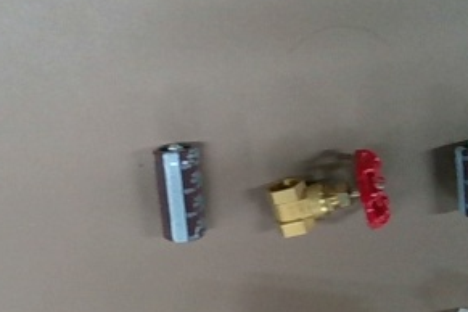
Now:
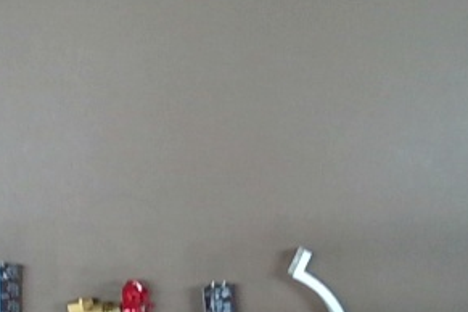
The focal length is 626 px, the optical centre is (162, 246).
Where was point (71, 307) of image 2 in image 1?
[277, 195]
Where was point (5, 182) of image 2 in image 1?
[167, 30]
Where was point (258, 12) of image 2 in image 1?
out of view
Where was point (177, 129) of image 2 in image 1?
out of view
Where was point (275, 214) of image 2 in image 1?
out of view
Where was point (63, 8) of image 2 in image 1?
out of view
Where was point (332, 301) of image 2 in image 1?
out of view
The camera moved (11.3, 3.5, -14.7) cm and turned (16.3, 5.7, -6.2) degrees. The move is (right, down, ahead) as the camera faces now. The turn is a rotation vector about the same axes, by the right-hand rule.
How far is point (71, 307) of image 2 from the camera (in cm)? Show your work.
Match in image 1: (277, 195)
Lens distortion: small
Without the rotation = (277, 195) rotated by (-16.3, -5.7, 6.2) degrees = (210, 384)
Parallax in x = 210 - 71 = 139 px
Pixels from centre = 210 - 162 = 48 px
Depth = (focal length * move right - pixels from centre * move ahead) / parallax = (626 * 11.3 - 48 * (-14.7)) / 139 = (7073.8 - (-705.6)) / 139 = 7779.4 / 139 = 56.0 cm
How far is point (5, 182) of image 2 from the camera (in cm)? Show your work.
Match in image 1: (167, 30)
Lens distortion: small
Without the rotation = (167, 30) rotated by (-16.3, -5.7, 6.2) degrees = (118, 214)
Parallax in x = 118 - 5 = 113 px
Pixels from centre = 118 - 162 = -44 px
Depth = (focal length * move right - pixels from centre * move ahead) / parallax = (626 * 11.3 - (-44) * (-14.7)) / 113 = (7073.8 - 646.8) / 113 = 6427 / 113 = 56.9 cm
